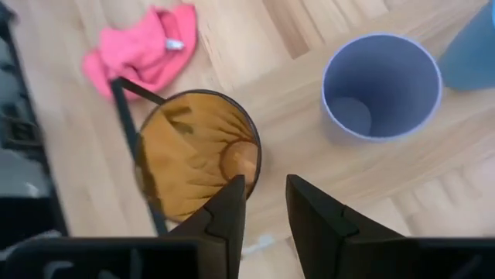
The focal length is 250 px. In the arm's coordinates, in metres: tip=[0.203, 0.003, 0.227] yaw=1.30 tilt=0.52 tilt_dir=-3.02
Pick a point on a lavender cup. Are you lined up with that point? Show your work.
Lavender cup: at (380, 86)
Going straight down, the gripper lands at: (291, 175)
Error right in the image ~ 0.090 m
Error up in the image ~ 0.085 m
Image right, in the arm's axes = (cos(yaw), sin(yaw)) = (cos(1.30), sin(1.30)) = (0.267, 0.964)
Image up, in the arm's axes = (-sin(yaw), cos(yaw)) = (-0.964, 0.267)
Move = error right * image right + error up * image up = 0.090 * (0.267, 0.964) + 0.085 * (-0.964, 0.267) = (-0.058, 0.109) m
Goal = tip + move = (0.203, 0.003) + (-0.058, 0.109) = (0.145, 0.112) m
Length of the move = sqrt((-0.058)**2 + 0.109**2) = 0.123 m
Lined up (within 0.02 m)? 0.123 >= 0.02, so no
